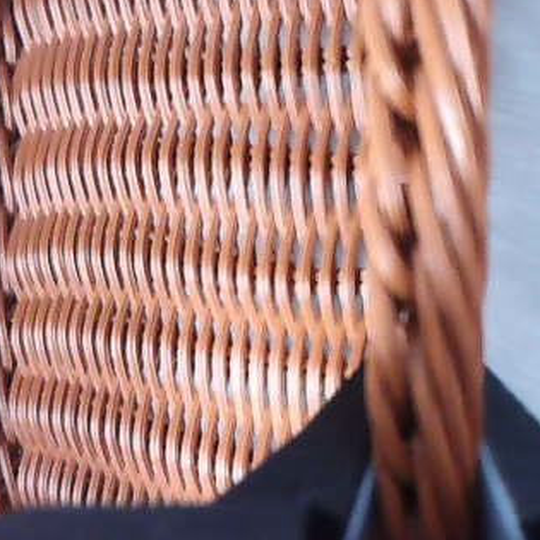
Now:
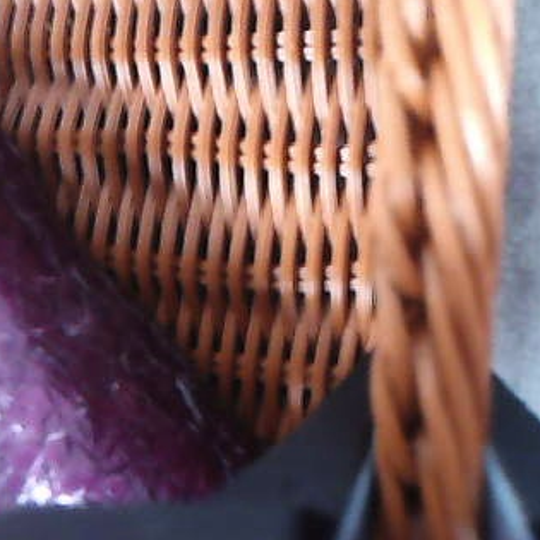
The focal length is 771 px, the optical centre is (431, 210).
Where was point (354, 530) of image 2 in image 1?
on the gripper
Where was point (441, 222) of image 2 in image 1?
moved
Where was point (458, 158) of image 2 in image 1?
moved
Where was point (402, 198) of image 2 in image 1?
moved
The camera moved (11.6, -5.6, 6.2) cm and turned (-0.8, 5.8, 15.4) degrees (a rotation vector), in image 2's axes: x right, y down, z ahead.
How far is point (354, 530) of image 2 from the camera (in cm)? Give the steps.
In image 1: it moves with the camera, so can't triangulate
Depth ~ 7.3 cm
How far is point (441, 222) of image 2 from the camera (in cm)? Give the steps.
In image 1: it moved, so can't triangulate
Depth ~ 8.5 cm
